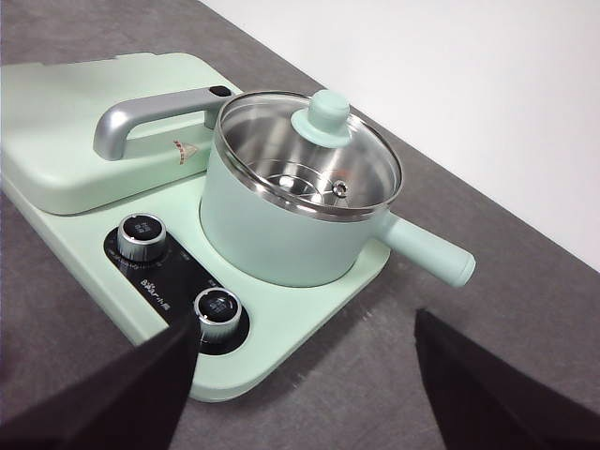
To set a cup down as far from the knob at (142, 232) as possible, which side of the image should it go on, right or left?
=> Right
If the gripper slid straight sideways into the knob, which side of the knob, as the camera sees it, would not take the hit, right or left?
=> Left
